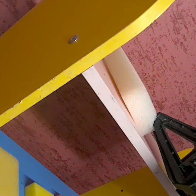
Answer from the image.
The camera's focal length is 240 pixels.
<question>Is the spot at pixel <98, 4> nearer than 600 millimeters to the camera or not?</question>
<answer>Yes</answer>
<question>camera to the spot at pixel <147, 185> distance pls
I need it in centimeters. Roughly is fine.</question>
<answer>66 centimeters</answer>
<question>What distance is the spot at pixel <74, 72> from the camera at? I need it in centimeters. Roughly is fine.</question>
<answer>22 centimeters</answer>
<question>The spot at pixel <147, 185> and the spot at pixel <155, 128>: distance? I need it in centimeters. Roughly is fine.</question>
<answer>37 centimeters</answer>
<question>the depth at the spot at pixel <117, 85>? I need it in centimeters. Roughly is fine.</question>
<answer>35 centimeters</answer>
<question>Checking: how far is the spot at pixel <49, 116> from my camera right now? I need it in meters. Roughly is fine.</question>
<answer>0.66 meters</answer>
